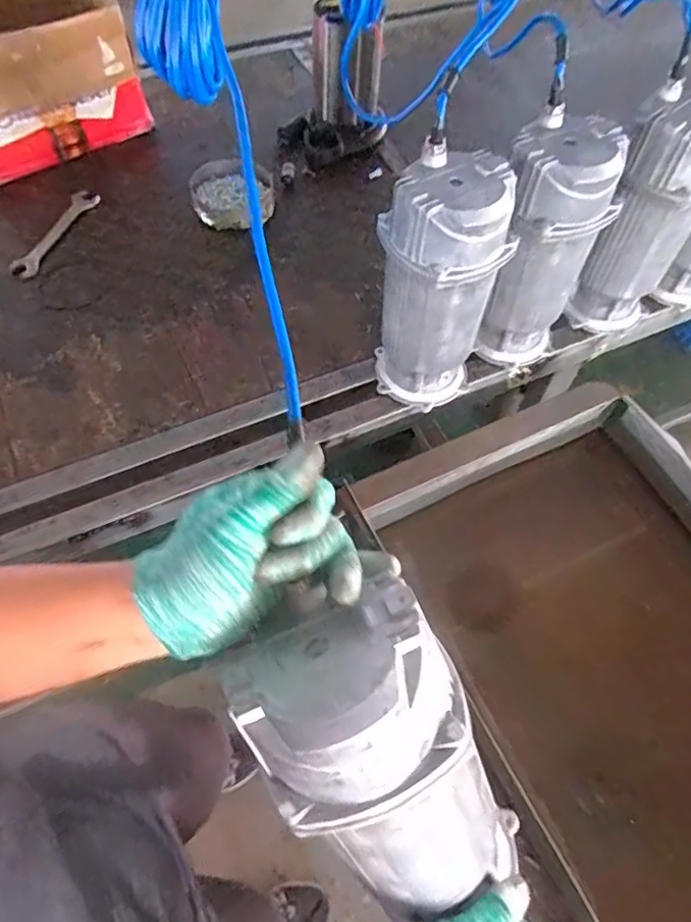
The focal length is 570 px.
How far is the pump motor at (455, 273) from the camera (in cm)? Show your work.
Edge pixels: (484, 151), (386, 395)
True size ~ 31.7 cm
Apparent size = sqrt((484 - 386)**2 + (395 - 151)**2) = 263 px
Distance from the camera = focal length * true size / apparent size = 570 * 31.7 / 263 = 68.7 cm
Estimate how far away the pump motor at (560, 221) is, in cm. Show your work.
Edge pixels: (578, 117), (531, 362)
True size ~ 31.6 cm
Apparent size = sqrt((578 - 531)**2 + (362 - 117)**2) = 249 px
Distance from the camera = focal length * true size / apparent size = 570 * 31.6 / 249 = 72.3 cm
